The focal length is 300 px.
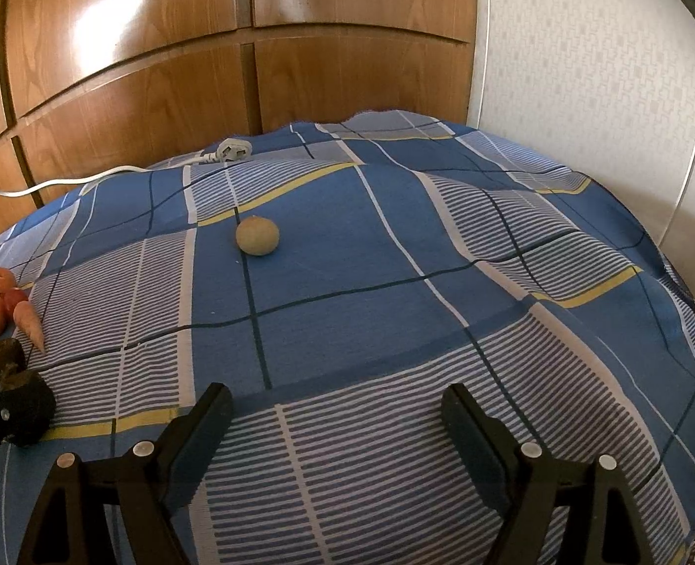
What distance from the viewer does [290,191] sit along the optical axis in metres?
0.22

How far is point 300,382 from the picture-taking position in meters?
0.12

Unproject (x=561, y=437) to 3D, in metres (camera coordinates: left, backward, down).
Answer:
(-0.089, -0.090, 0.061)

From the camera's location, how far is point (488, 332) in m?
0.14

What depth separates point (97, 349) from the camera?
12.5 cm

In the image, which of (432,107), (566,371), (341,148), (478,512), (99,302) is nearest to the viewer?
(478,512)

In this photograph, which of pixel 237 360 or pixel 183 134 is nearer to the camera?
pixel 237 360

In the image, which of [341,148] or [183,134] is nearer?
[341,148]

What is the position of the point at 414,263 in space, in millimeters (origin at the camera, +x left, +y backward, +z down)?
(-41, -180, -12)

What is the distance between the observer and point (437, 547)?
2.72 inches

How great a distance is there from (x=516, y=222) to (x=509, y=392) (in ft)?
0.40

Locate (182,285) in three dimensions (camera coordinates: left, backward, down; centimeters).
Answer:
(9.8, -16.2, 0.1)

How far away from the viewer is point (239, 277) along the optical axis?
16.8cm

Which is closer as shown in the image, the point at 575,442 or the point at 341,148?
the point at 575,442

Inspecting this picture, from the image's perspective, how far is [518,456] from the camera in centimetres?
6.2

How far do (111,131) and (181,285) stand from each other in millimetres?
347

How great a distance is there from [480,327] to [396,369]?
2.00 inches

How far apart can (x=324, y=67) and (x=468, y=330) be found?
1.373ft

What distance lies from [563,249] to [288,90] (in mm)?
400

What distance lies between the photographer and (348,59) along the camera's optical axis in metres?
0.37

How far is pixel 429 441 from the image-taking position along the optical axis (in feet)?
0.33

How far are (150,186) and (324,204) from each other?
0.586ft

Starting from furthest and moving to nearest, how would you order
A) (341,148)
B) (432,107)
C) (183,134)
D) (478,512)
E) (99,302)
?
(432,107) → (183,134) → (341,148) → (99,302) → (478,512)
